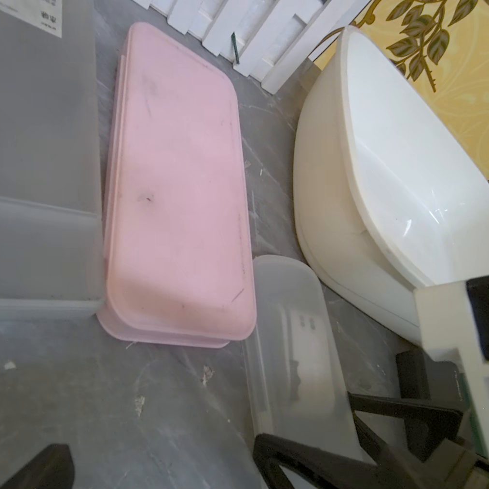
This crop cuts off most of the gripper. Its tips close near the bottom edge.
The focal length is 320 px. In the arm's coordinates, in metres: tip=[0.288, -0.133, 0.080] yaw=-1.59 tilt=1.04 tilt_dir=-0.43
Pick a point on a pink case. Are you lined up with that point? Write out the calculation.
Pink case: at (176, 211)
Spot straight below the gripper: (126, 456)
Error right in the picture ≈ 0.003 m
Error up in the picture ≈ 0.114 m
Picture right, in the arm's axes = (cos(yaw), sin(yaw)) = (cos(-1.59), sin(-1.59)) = (-0.019, -1.000)
Picture up, in the arm's axes = (-sin(yaw), cos(yaw)) = (1.000, -0.019)
Move = error right × picture right + error up × picture up = 0.003 × (-0.019, -1.000) + 0.114 × (1.000, -0.019) = (0.114, -0.005) m
Goal = tip + move = (0.288, -0.133) + (0.114, -0.005) = (0.402, -0.138) m
Distance to move = √(0.114² + (-0.005)²) = 0.114 m
Lined up (within 0.02 m)? 0.114 ≥ 0.02, so no
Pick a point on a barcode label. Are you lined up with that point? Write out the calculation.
Barcode label: at (44, 19)
Spot straight below the gripper: (126, 456)
Error right in the picture ≈ -0.082 m
Error up in the picture ≈ 0.201 m
Picture right, in the arm's axes = (cos(yaw), sin(yaw)) = (cos(-1.59), sin(-1.59)) = (-0.019, -1.000)
Picture up, in the arm's axes = (-sin(yaw), cos(yaw)) = (1.000, -0.019)
Move = error right × picture right + error up × picture up = -0.082 × (-0.019, -1.000) + 0.201 × (1.000, -0.019) = (0.203, 0.078) m
Goal = tip + move = (0.288, -0.133) + (0.203, 0.078) = (0.491, -0.055) m
Distance to move = √(0.203² + 0.078²) = 0.217 m
Lined up (within 0.02 m)? 0.217 ≥ 0.02, so no
